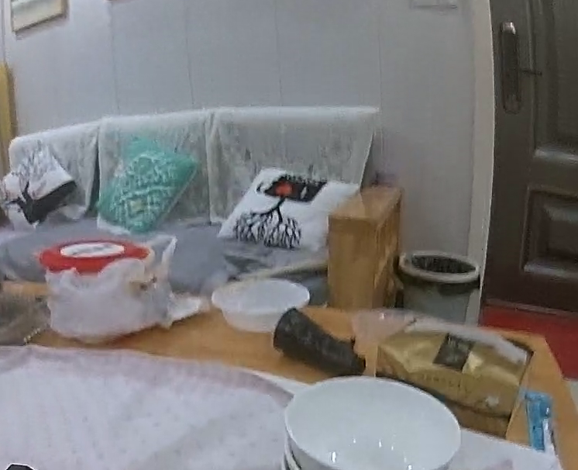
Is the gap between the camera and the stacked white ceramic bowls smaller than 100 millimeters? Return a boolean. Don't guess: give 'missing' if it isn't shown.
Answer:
False
